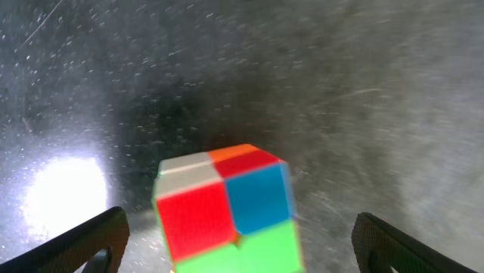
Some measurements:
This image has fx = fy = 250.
How far off is the cube at (x=224, y=202) from whoever took this picture? Round it.
9 cm

